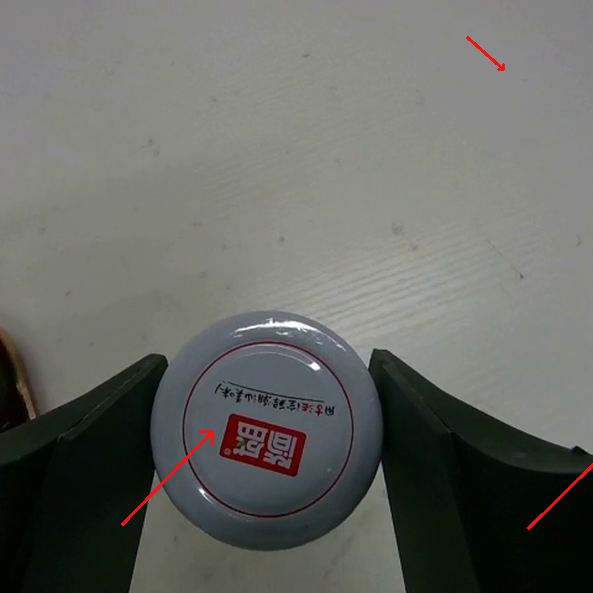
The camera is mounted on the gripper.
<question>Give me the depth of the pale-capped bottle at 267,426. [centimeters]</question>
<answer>12.3 centimetres</answer>
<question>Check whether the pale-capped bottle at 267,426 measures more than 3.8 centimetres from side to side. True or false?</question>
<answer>True</answer>
